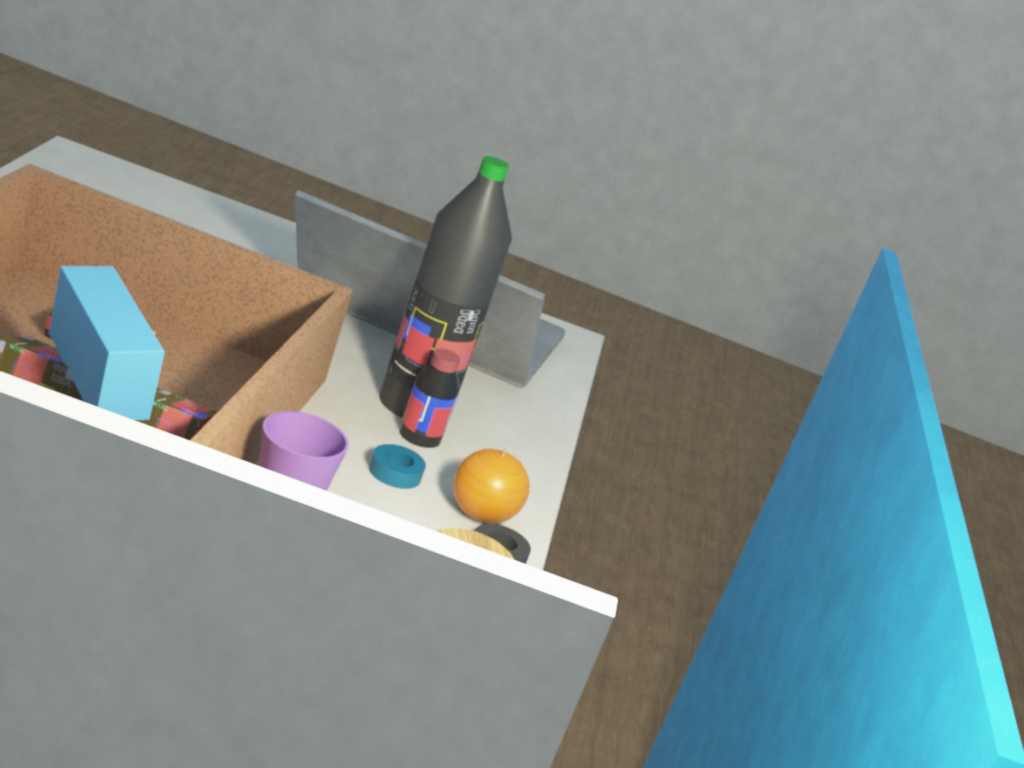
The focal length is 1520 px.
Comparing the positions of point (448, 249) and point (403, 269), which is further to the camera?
point (403, 269)

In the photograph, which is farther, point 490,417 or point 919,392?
point 490,417

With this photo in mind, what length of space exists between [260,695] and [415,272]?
0.954 meters

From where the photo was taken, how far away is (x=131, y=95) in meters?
4.892

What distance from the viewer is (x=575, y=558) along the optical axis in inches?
129.65

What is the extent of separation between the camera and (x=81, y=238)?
1.746 meters

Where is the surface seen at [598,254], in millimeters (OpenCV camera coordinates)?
(269, -403, 4745)

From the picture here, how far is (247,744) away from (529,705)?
0.179 metres

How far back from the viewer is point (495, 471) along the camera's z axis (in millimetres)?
1562

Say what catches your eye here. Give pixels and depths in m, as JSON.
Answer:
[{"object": "block", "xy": [105, 341], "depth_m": 1.352}]

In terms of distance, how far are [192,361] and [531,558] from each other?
449 mm

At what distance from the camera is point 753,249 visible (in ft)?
15.195

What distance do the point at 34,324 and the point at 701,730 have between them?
3.407ft

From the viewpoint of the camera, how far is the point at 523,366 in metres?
1.876

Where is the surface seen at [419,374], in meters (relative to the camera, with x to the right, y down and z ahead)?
(-0.102, -0.010, 1.684)

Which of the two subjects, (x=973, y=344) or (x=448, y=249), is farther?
(x=973, y=344)

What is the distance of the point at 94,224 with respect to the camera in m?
1.736

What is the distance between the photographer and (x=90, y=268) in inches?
57.04
